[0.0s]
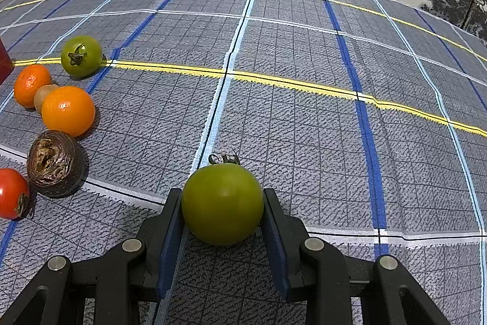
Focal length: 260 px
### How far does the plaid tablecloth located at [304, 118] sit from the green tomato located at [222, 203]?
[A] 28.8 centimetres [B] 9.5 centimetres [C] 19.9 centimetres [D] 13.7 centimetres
[B]

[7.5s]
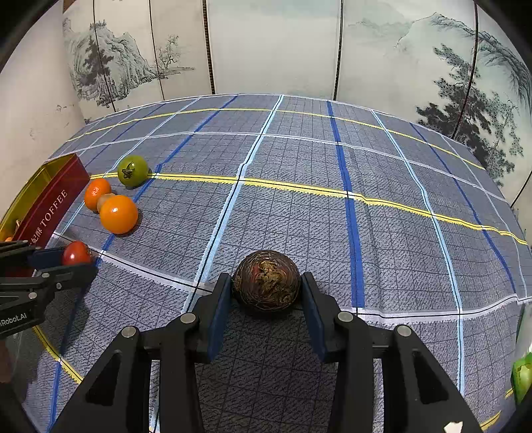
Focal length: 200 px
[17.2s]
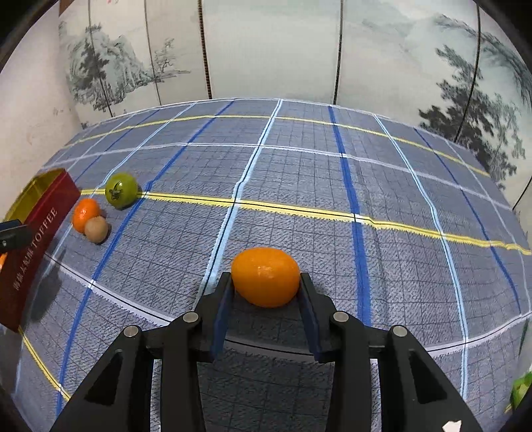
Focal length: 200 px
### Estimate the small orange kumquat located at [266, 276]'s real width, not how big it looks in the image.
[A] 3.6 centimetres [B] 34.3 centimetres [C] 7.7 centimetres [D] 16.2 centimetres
[A]

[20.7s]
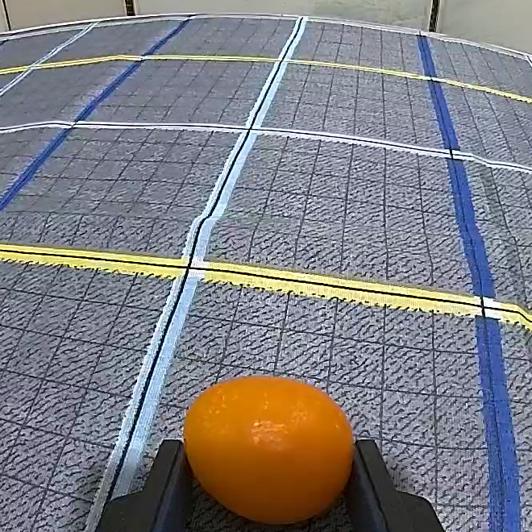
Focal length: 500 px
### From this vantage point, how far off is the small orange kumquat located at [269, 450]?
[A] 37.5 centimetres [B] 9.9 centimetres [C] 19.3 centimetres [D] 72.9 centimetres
[B]

